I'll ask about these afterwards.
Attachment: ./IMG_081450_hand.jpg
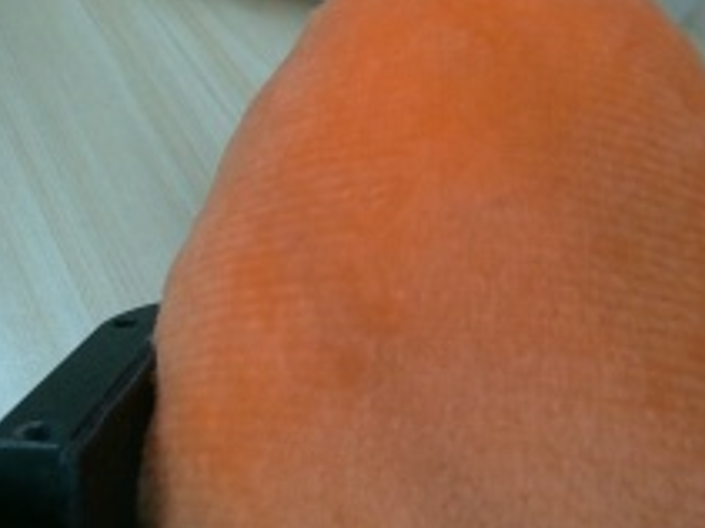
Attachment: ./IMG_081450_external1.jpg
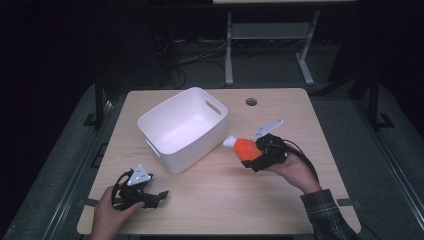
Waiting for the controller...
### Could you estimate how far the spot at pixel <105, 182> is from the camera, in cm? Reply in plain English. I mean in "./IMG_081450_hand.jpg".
Estimated at 21.7 centimetres.

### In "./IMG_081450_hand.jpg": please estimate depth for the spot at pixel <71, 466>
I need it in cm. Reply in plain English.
6.3 centimetres, roughly.

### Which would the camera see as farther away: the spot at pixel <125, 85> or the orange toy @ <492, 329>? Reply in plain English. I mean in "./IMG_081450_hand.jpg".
The spot at pixel <125, 85> is deeper.

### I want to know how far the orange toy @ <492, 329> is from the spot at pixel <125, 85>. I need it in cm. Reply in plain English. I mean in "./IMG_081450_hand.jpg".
Roughly 19.7 centimetres.

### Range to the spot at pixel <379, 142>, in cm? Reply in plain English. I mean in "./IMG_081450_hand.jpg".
The depth is 6.8 centimetres.

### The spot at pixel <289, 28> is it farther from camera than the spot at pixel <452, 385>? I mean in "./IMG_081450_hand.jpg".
Yes

